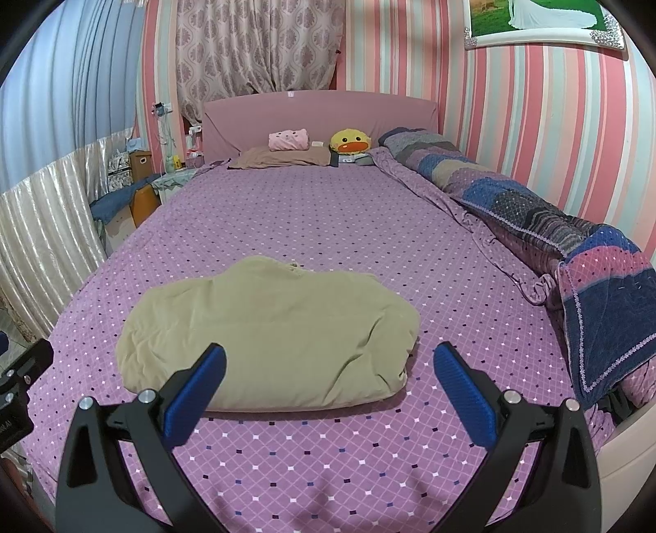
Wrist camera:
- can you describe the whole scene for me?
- a gripper with blue pads is facing a bed with a purple patterned cover and a pinkish headboard, with a plump khaki pillow in the middle and a bunched-up multicolored quilt along the right side. near the headboard there's a small folded pink item, some brown fabric and a yellow duck-faced plush. the walls have pink, white and pale green stripes, with curtains at the back and left and part of a framed picture at the upper right.
- Is it the point at <293, 366> or the pink roll at <288, 140> that's closer to the camera? Answer in a sentence.
- It's the point at <293, 366>.
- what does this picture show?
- a bedroom with a bed covered in a purple dotted spread, a greenish-beige pillow lying on it, and a gripper's two blue-padded jaws in the foreground.
